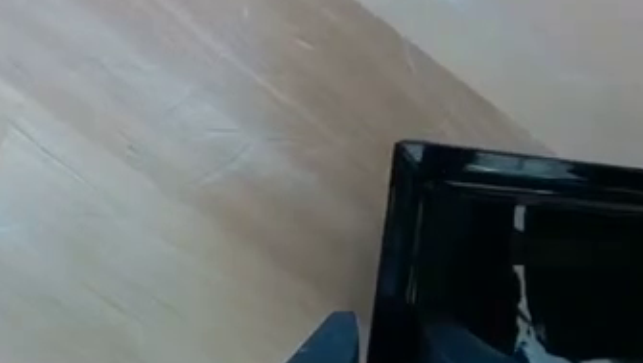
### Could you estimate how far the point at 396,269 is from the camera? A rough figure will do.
Approx. 93 millimetres.

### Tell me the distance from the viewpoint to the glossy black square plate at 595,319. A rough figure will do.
Approx. 96 millimetres.

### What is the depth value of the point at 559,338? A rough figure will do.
Approx. 97 millimetres.

